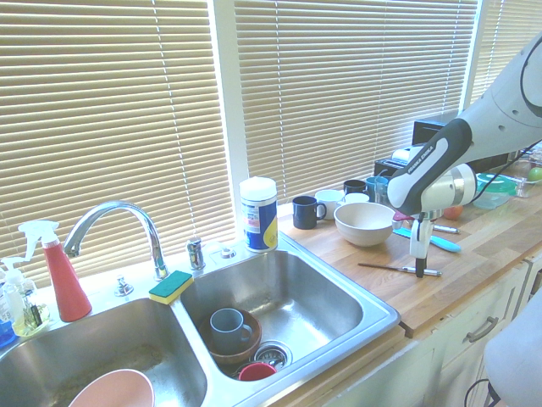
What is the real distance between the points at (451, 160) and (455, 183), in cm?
13.6
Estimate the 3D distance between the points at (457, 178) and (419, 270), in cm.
28.8
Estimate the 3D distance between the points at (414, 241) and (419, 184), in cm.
19.5
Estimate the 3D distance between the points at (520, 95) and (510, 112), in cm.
2.8
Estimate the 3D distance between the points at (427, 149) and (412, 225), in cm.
24.0
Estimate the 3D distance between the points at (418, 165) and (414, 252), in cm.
24.7
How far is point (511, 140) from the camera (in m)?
0.50
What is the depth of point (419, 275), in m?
0.87
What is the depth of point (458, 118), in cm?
54.7
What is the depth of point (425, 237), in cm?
76.1
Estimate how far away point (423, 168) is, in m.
0.61
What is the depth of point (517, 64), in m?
0.45
